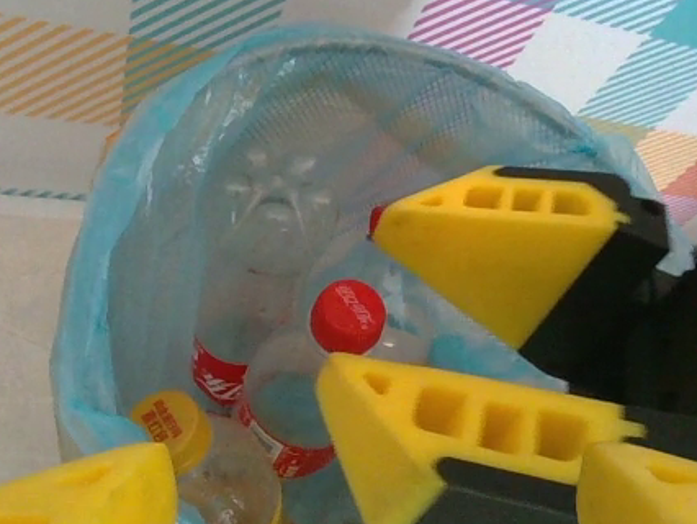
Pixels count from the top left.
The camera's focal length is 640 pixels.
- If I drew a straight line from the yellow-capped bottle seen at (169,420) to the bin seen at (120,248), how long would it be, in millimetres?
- 91 mm
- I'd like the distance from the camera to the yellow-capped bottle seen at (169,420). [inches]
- 10.3 in
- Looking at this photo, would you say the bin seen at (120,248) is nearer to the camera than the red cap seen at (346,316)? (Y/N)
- Y
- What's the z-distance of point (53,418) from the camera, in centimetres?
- 44.1 cm
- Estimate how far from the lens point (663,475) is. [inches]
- 3.1 in
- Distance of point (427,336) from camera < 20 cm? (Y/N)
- N
